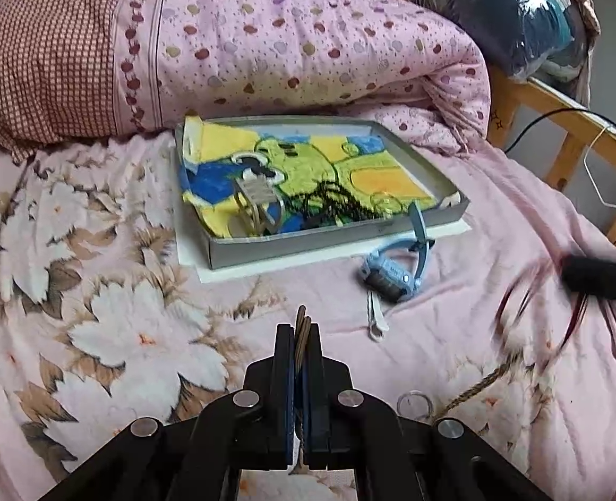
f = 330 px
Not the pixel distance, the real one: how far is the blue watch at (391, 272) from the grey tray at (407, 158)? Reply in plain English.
Approximately 29.4 cm.
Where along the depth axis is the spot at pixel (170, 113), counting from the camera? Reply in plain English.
41.2 cm, roughly.
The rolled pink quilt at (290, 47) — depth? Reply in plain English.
Roughly 39.3 cm from the viewpoint.
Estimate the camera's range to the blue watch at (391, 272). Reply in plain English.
I'd say 27.6 cm.
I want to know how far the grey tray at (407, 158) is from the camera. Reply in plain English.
Depth: 49.8 cm.
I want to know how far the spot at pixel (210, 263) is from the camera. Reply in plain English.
I'd say 28.7 cm.
